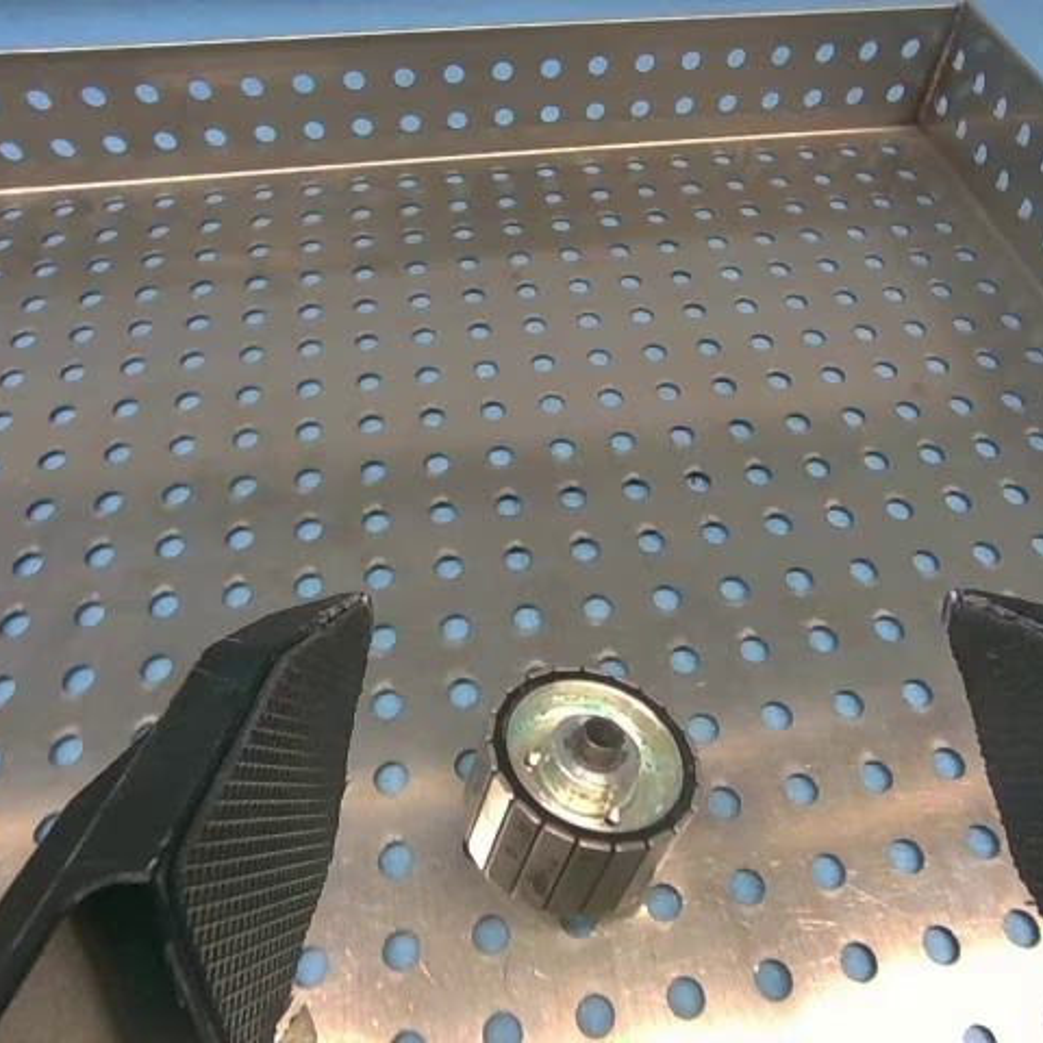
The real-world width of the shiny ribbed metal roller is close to 4.0 cm.
